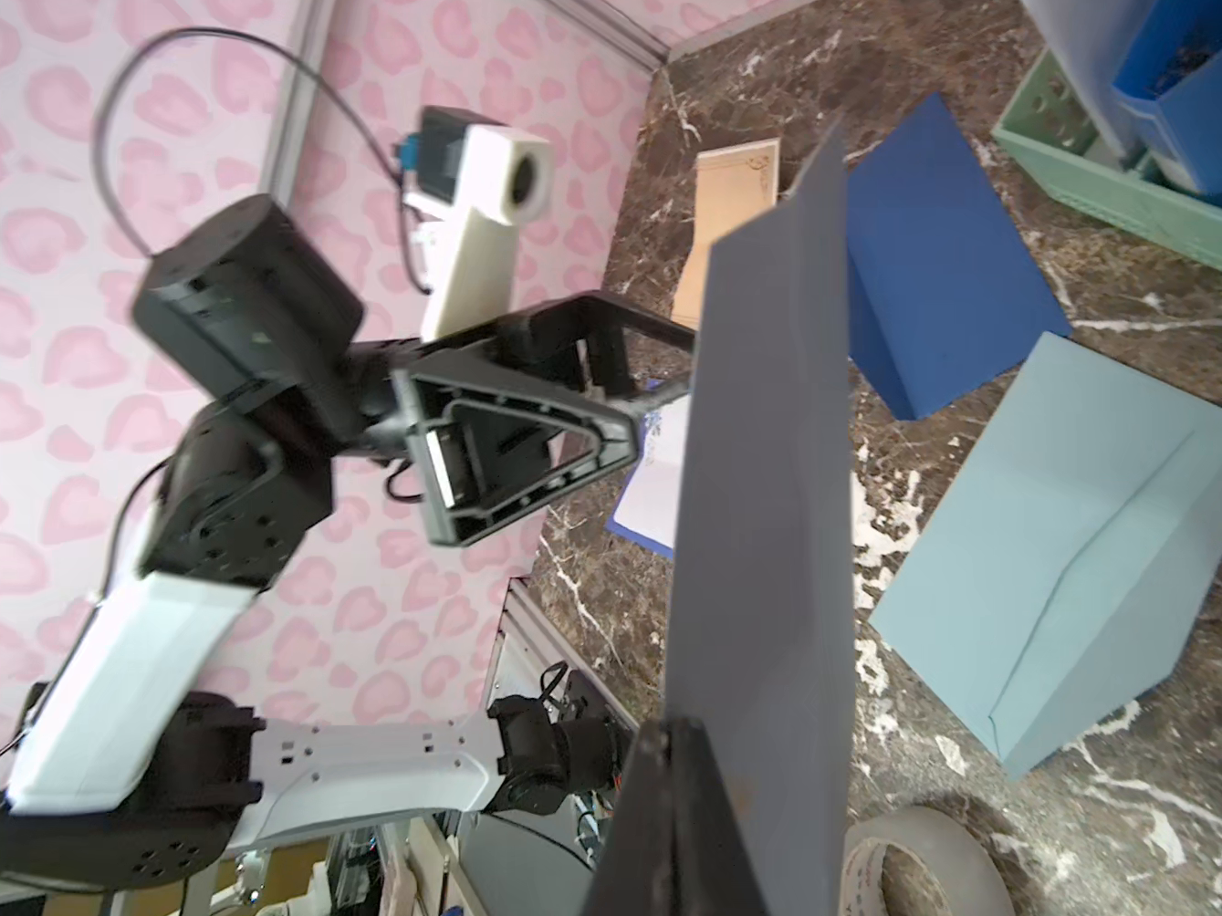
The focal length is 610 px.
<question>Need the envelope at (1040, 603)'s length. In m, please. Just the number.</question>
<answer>0.220</answer>
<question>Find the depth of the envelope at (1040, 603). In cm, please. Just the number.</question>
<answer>36.4</answer>
